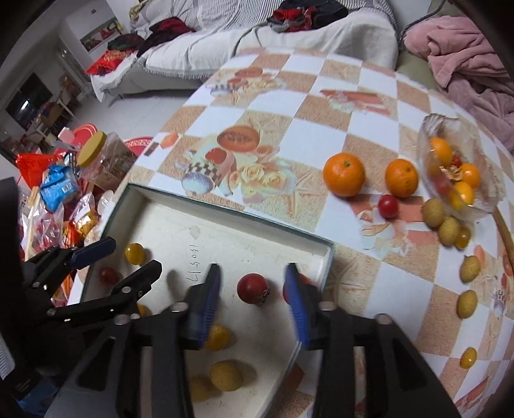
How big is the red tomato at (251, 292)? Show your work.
Actual span ≈ 2.3 cm
Edges: (245, 303), (261, 275)
Apparent span = √((261 - 245)² + (303 - 275)²) = 32 px
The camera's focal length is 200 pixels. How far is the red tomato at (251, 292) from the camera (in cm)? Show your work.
Depth = focal length · actual span / apparent span = 200 · 2.3 / 32 = 14.4 cm
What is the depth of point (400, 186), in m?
0.139
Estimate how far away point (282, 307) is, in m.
0.141
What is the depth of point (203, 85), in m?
0.295
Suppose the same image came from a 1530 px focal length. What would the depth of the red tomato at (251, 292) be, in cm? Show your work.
Depth = focal length · actual span / apparent span = 1530 · 2.3 / 32 = 110.0 cm
